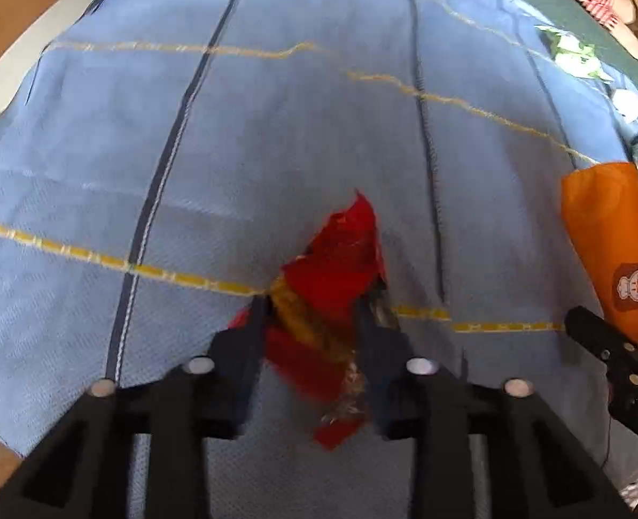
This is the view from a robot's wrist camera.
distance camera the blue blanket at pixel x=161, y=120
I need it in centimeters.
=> I'd estimate 16 cm.
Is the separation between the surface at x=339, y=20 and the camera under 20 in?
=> Yes.
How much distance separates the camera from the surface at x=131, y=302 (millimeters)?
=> Looks like 134 mm.
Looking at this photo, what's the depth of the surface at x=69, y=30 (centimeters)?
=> Maybe 18 cm.
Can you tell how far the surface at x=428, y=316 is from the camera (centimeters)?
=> 16 cm, roughly.
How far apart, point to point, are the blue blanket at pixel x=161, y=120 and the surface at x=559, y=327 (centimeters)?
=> Approximately 28 cm.
